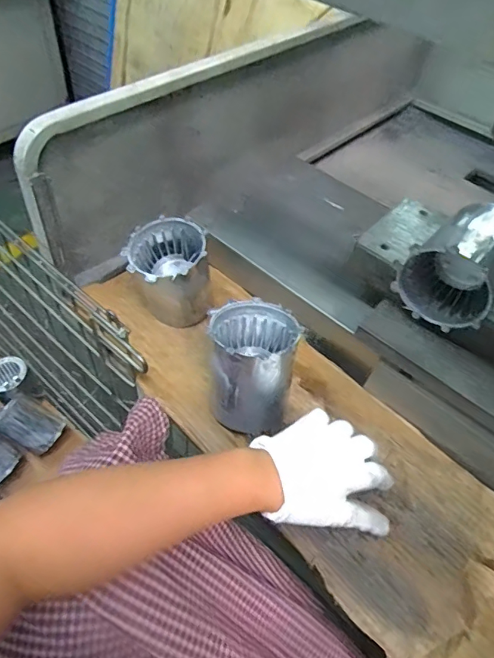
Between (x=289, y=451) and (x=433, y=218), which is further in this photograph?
(x=433, y=218)

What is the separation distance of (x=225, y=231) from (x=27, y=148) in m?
0.288

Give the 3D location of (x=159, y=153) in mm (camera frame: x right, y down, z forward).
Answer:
(-124, -249, 638)

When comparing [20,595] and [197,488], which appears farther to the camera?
[197,488]

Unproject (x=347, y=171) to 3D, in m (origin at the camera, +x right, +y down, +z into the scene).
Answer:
(0.207, -0.327, 0.958)

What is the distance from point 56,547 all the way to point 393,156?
1.019 meters

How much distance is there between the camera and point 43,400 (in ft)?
3.446

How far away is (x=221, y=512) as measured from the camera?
378 mm

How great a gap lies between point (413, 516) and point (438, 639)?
0.105m

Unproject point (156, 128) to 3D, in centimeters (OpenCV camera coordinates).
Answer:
(-12.2, -26.9, 60.4)

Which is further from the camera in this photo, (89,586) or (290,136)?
(290,136)

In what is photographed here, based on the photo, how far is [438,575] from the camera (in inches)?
17.81

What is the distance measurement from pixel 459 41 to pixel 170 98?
42.3cm

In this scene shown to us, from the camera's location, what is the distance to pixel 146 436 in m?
0.479

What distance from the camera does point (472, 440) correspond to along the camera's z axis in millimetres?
511

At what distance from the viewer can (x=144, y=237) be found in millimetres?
560

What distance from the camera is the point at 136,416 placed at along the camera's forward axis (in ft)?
1.563

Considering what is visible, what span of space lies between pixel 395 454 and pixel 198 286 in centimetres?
29.7

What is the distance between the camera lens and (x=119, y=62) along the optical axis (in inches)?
67.56

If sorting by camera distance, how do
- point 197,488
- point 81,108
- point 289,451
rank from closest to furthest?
1. point 197,488
2. point 289,451
3. point 81,108

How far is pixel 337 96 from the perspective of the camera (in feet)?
2.899

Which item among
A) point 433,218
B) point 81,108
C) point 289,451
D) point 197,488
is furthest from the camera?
point 433,218

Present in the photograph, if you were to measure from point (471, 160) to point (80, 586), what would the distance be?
3.670 ft
